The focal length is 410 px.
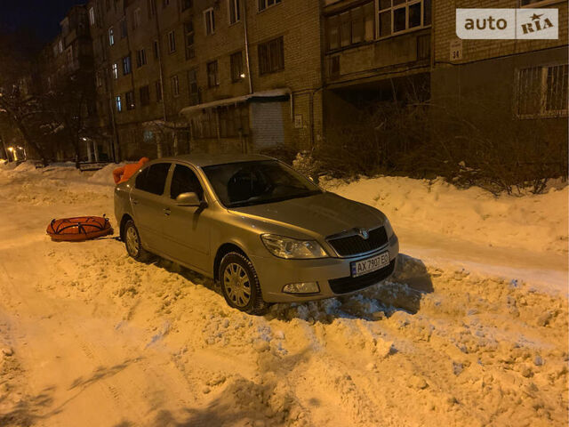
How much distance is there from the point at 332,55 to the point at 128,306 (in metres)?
14.0

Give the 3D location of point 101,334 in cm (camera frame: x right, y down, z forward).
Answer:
(-177, 117, 397)

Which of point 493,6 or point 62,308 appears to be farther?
point 493,6

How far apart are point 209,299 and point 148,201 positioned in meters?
1.81

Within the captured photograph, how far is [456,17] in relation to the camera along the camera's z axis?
39.2 feet

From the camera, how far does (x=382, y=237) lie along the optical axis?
4219mm

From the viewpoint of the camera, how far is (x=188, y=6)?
23.5 metres

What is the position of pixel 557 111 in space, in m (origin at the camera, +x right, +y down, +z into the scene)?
(5.20, -1.94, 7.77)

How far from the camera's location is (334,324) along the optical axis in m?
3.81

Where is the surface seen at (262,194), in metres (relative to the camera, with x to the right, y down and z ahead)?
(-0.26, -0.22, 4.79)

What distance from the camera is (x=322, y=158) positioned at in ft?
35.9

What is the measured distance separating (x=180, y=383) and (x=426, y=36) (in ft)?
43.5

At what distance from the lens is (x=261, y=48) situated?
18.9m

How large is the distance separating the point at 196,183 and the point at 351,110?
44.1 feet

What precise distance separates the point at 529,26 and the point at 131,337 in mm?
12003

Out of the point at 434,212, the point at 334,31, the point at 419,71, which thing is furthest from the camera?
the point at 334,31

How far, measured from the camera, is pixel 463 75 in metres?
11.9

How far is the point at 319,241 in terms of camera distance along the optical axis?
380cm

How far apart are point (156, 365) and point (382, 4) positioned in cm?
1447

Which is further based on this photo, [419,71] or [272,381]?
[419,71]

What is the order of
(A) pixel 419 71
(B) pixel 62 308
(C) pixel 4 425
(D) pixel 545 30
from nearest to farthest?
(C) pixel 4 425 < (B) pixel 62 308 < (D) pixel 545 30 < (A) pixel 419 71

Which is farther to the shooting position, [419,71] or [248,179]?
[419,71]

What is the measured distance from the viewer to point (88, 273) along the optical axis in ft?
18.2
